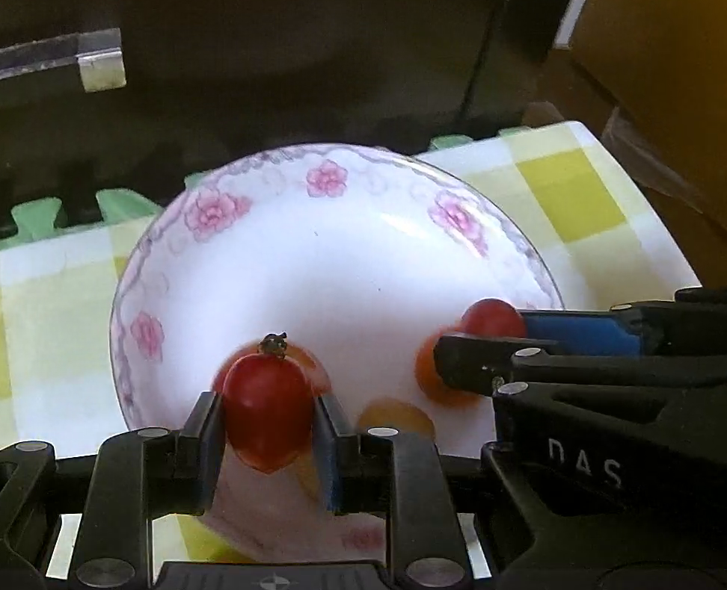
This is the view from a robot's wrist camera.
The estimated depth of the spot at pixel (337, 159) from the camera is 257 millimeters.
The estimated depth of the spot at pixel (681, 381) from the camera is 99 millimeters.
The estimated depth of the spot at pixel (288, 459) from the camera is 146 millimeters.
